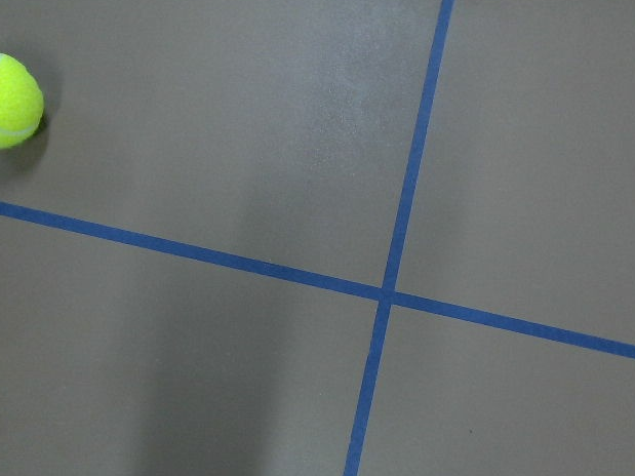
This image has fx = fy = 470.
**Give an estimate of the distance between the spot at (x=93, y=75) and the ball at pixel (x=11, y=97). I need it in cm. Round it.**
8 centimeters

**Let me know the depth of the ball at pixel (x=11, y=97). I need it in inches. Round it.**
13 inches

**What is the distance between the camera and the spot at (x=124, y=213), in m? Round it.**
0.37 meters

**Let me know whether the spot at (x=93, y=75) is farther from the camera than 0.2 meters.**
Yes

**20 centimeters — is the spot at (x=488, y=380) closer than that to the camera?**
No

